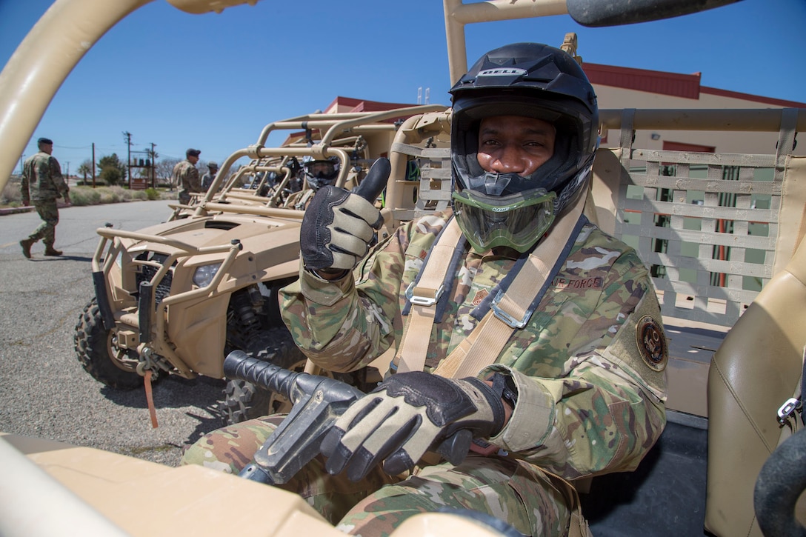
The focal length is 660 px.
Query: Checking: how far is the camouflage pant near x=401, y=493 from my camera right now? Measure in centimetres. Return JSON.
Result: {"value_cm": 89}
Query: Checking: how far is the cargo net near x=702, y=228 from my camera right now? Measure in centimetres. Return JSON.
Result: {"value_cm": 132}
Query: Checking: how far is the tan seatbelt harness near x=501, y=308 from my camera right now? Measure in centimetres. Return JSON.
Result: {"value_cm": 108}
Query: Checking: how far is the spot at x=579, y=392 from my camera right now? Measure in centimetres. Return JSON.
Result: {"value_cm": 91}
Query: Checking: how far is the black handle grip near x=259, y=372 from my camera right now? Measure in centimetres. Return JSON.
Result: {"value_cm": 86}
